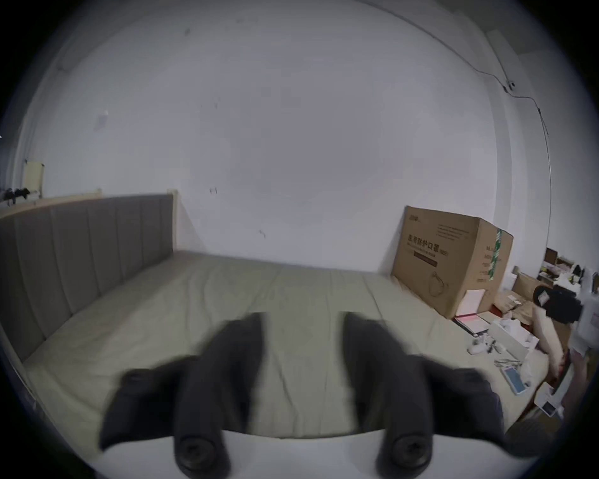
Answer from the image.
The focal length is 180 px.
Q1. In this picture, how far from the camera is the spot at pixel (255,284)? Answer in millimeters. Format: JSON
A1. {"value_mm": 781}

Q2. From this vantage point, how far off is the spot at pixel (303,343)? Answer in millimeters. Format: JSON
A2. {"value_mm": 468}

Q3. The spot at pixel (318,316) or the spot at pixel (293,134): which one is farther away from the camera? Format: JSON
A3. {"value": "spot at pixel (293,134)"}

